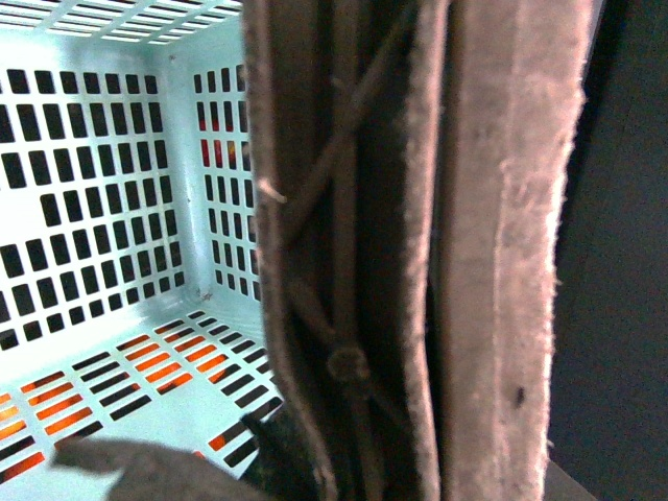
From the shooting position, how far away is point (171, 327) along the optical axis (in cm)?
34.5

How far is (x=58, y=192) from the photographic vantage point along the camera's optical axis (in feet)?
0.912

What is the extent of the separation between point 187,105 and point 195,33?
0.180 ft

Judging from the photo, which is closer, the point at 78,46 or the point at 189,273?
the point at 78,46

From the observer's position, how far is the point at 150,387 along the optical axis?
28.0 centimetres

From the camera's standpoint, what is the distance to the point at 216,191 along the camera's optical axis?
1.092ft

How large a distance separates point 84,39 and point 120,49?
0.023m

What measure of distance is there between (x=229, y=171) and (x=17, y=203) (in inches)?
5.39

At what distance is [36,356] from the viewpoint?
292 millimetres

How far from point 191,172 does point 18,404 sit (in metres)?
0.197

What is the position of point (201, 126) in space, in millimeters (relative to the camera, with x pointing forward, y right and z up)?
(318, -101, 99)

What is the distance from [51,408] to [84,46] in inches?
9.15

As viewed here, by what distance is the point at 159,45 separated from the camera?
29.2 centimetres

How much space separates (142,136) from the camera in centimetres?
30.8

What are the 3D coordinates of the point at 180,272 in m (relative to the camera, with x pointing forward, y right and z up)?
(0.361, -0.133, -0.014)

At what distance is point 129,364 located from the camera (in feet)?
0.985

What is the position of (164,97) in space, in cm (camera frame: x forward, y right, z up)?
(31.1, -12.7, 11.9)

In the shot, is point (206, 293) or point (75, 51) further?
point (206, 293)

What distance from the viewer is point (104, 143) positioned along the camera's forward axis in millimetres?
291

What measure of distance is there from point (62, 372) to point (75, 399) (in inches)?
1.44
